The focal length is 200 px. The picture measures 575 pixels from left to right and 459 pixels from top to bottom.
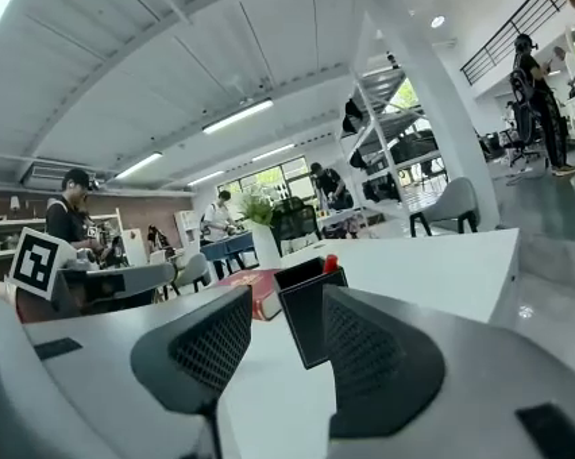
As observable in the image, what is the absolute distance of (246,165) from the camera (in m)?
4.253

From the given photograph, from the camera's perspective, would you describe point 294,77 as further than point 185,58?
Yes

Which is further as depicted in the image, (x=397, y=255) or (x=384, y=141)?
(x=384, y=141)

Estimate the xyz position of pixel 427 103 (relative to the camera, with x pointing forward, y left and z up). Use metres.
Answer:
(1.236, -1.135, 0.954)

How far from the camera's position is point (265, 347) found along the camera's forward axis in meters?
0.332

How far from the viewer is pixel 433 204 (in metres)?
1.340

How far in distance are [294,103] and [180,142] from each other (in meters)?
2.295

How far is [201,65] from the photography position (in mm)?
1820

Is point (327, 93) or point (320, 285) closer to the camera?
point (320, 285)

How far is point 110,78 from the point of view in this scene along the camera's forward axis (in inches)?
55.48

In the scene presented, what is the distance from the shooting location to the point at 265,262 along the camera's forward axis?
0.669 meters

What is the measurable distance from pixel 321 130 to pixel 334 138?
33.5 cm

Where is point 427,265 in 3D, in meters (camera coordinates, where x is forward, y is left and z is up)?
(0.400, -0.299, -0.087)

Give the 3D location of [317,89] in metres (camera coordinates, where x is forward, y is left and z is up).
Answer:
(3.113, -0.567, 2.500)

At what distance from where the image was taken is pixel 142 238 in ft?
13.619

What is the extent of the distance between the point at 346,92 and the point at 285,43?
72.62 inches

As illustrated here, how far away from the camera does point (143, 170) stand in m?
3.960

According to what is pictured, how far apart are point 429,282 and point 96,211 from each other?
17.304 feet

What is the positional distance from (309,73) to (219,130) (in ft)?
6.890

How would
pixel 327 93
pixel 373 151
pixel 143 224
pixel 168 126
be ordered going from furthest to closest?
pixel 143 224
pixel 327 93
pixel 168 126
pixel 373 151

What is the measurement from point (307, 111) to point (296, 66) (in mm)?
1588

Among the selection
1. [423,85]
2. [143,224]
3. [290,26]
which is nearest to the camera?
[423,85]

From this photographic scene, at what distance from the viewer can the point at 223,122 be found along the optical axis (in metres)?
2.711
